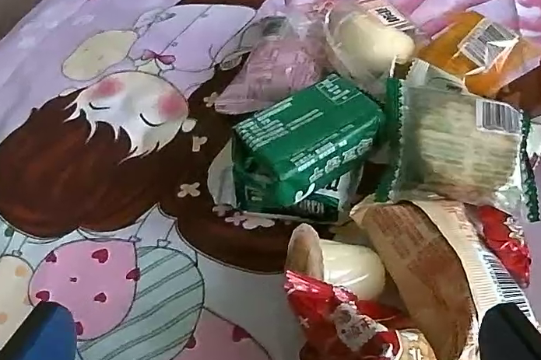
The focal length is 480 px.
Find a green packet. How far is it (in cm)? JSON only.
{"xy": [303, 148], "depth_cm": 21.4}
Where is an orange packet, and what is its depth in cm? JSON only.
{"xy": [478, 47], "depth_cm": 26.0}
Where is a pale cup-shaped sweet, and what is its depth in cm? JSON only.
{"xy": [335, 266], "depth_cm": 19.2}
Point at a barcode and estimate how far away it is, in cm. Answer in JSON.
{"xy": [504, 280], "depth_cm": 18.0}
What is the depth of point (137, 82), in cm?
32.8
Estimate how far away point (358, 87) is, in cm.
25.0
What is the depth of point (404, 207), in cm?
20.5
